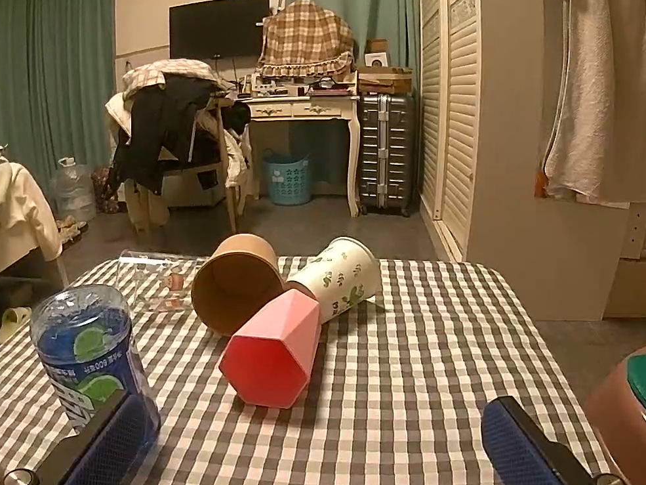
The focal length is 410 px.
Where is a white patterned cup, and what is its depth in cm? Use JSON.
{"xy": [338, 281], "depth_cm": 37.8}
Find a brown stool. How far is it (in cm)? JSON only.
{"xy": [641, 442], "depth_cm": 29.2}
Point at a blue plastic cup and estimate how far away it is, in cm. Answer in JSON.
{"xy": [90, 354], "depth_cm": 21.2}
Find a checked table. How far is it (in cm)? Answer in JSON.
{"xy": [381, 461], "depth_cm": 24.3}
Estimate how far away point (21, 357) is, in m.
0.338
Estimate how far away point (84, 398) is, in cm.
21.3
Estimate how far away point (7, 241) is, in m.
1.190
